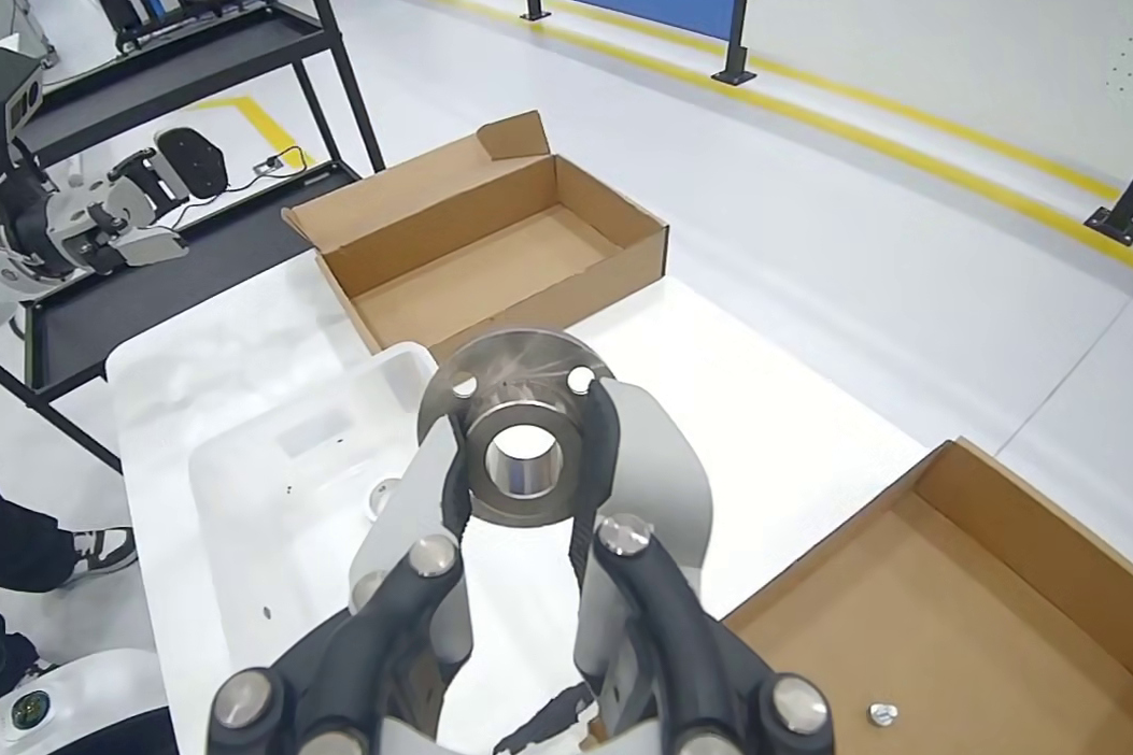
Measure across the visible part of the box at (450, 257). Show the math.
True size ≈ 35.1 cm
Edge pixels: (343, 304), (610, 189)
Size in the image = √((610 − 343)² + (304 − 189)²) = 291 px
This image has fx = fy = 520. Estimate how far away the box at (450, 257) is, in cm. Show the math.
Depth = focal length × true size ÷ size in the image = 520 × 35.1 ÷ 291 = 62.7 cm
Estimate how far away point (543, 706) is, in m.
0.34
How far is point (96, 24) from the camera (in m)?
2.72
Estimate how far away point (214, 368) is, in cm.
59.3
